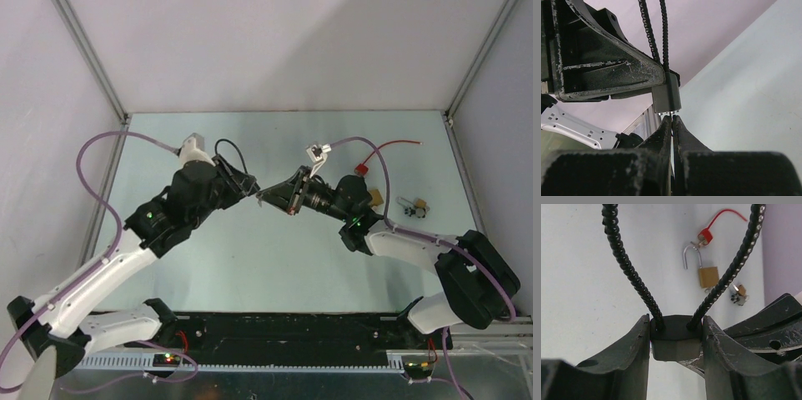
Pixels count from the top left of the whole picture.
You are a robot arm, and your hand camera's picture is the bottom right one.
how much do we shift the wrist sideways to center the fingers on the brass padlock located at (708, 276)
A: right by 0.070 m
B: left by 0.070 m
A

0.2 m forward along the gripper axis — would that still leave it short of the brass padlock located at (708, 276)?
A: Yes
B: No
A

